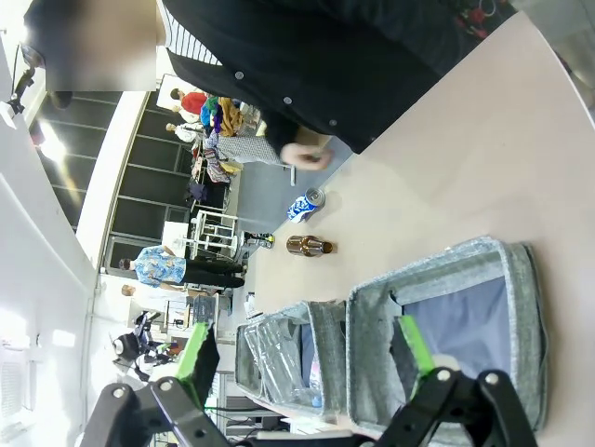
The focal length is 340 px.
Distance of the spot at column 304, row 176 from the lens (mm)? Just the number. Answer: 3319
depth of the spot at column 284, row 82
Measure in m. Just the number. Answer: 0.558
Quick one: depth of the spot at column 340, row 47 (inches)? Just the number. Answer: 19.1
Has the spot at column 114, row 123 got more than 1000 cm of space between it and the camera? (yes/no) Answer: No
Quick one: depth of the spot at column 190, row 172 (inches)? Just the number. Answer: 254.8
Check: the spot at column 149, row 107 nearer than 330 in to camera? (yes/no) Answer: Yes
